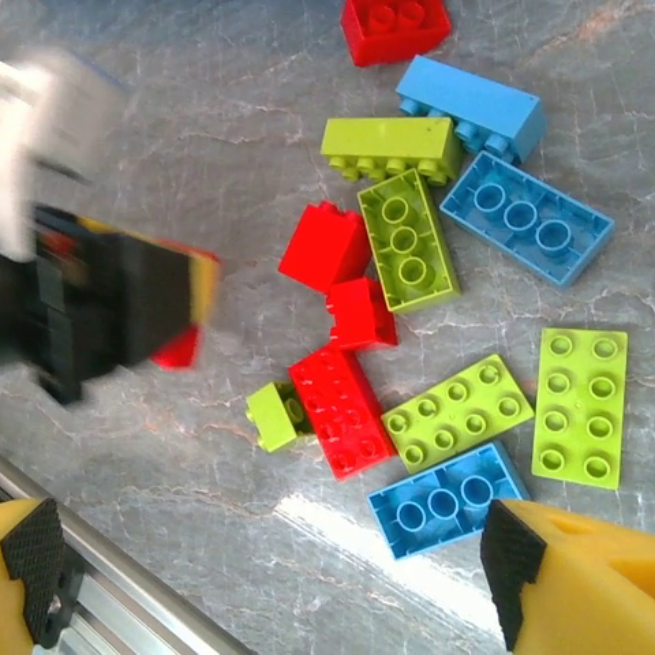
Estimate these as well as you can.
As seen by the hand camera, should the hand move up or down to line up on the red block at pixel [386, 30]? Up
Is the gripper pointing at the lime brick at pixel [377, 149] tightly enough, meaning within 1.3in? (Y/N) N
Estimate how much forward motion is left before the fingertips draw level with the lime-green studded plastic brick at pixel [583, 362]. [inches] Roughly 5in
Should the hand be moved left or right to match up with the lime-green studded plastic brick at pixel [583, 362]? Right
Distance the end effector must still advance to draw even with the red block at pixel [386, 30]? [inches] Roughly 10in
